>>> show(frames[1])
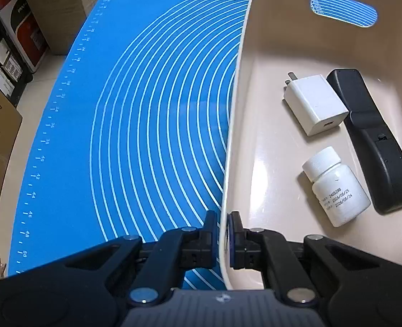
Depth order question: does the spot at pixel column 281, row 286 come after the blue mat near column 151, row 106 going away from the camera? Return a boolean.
false

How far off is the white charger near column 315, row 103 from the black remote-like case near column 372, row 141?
Around 7.1 centimetres, point to point.

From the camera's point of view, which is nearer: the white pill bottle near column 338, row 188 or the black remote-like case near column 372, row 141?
Going with the white pill bottle.

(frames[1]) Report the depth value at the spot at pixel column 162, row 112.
26.8 centimetres.

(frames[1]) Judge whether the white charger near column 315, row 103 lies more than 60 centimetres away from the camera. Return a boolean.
false

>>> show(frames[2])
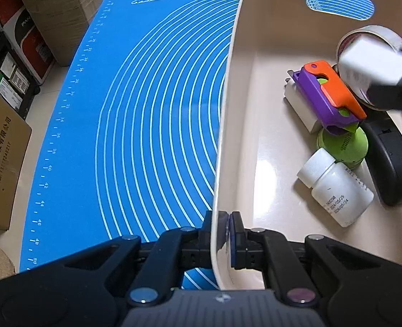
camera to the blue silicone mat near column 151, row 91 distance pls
Estimated at 28.9 centimetres.

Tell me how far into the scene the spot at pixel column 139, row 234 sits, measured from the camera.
Roughly 22.5 centimetres.

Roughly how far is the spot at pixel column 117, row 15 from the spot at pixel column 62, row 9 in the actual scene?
I get 58.2 centimetres.

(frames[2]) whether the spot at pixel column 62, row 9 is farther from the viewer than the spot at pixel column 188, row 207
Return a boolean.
true

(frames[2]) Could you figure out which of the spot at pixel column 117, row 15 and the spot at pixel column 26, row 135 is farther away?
Farther: the spot at pixel column 26, row 135

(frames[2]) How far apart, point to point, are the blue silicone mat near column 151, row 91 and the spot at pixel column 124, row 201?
About 12.7 centimetres, straight-line.

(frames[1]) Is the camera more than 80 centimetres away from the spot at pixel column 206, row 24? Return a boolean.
false

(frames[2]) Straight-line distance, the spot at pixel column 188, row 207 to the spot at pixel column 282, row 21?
Roughly 22.4 centimetres in a straight line.

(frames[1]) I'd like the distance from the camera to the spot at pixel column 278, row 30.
Its depth is about 26.8 centimetres.

